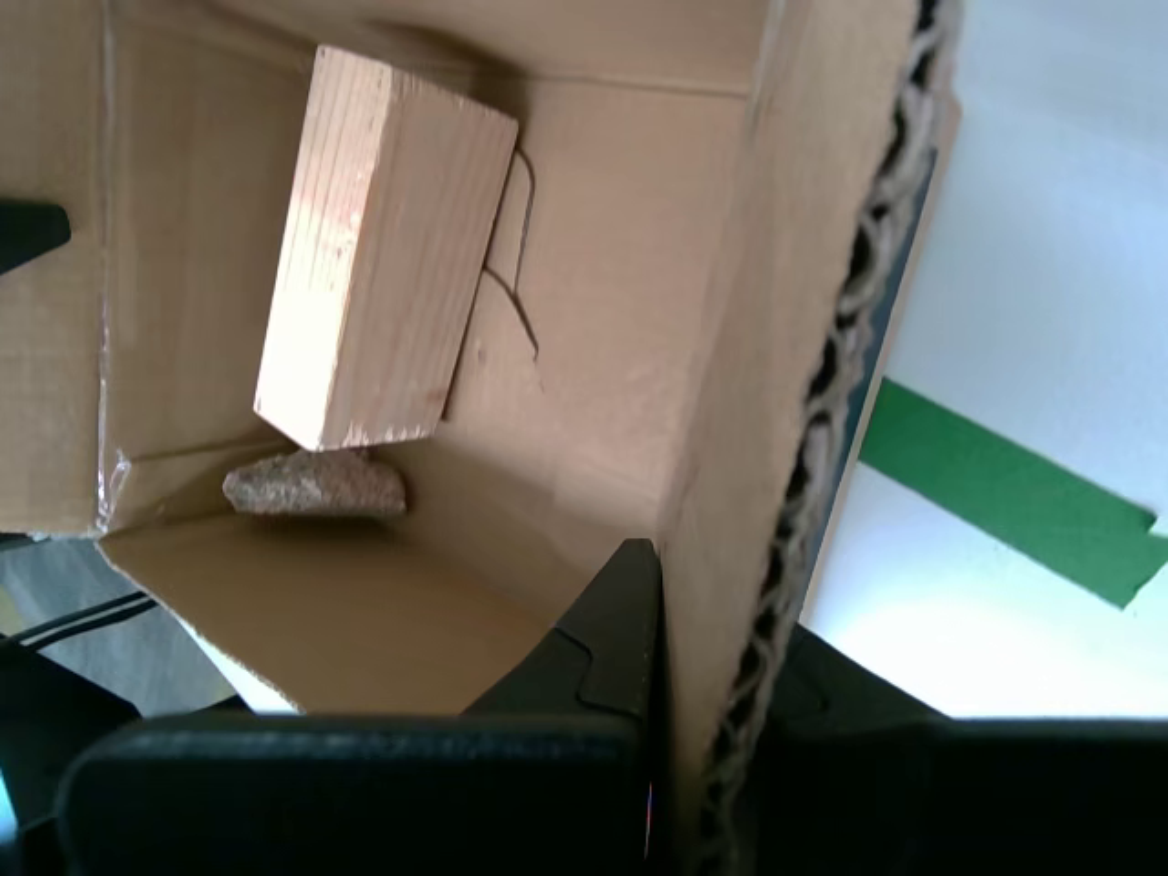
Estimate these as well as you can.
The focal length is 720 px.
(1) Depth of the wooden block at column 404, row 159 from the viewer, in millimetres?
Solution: 216 millimetres.
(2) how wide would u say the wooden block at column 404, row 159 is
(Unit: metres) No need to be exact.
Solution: 0.07 metres.
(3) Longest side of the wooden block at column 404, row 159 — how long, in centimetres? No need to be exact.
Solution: 12 centimetres.
